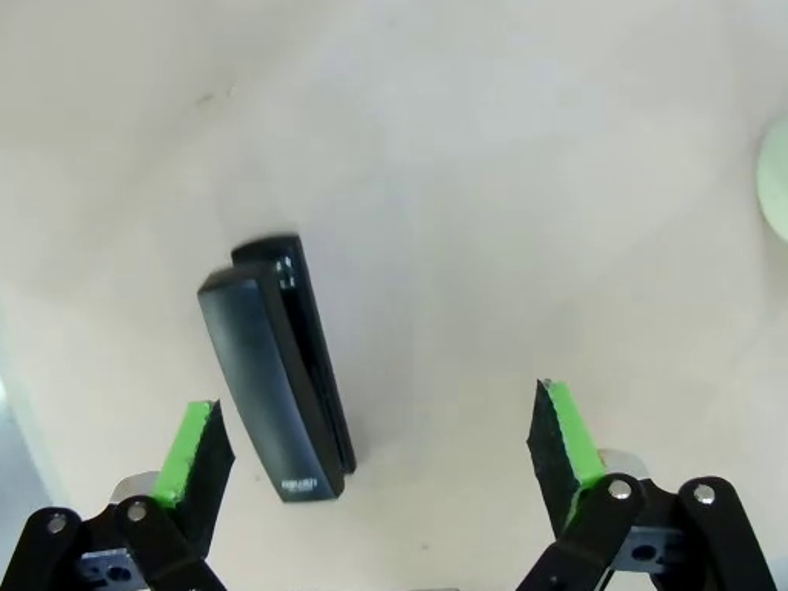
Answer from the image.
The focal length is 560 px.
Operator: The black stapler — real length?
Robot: 12.1 cm end to end.
